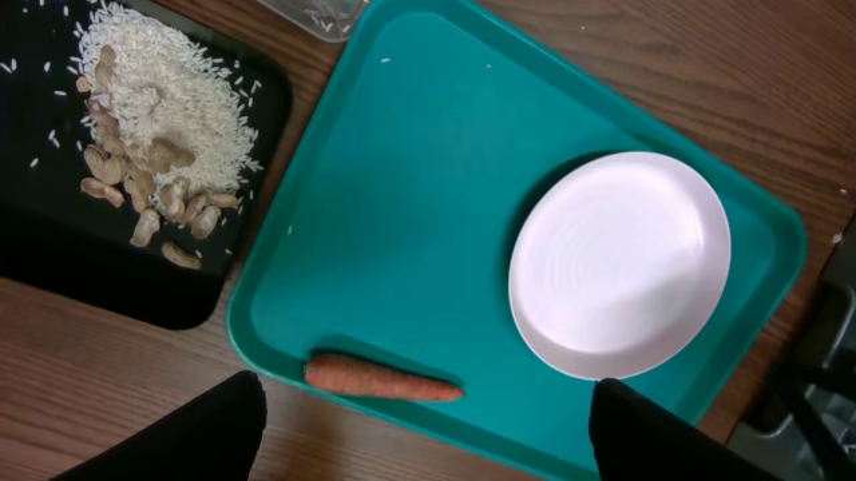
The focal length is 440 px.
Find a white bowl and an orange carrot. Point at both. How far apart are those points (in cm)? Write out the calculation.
White bowl: pixel (622, 255), depth ≈ 35.3 cm
Orange carrot: pixel (343, 374), depth ≈ 33.0 cm
Difference in the image plane ≈ 24.0 cm
Depth difference = 35.3 - 33.0 = 2.3 cm
Total distance = √(difference in the image plane² + depth difference²) = √(24.0² + 2.3²) = 24.1 cm
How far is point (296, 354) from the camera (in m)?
0.342
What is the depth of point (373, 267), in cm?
33.2
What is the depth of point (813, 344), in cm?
38.8
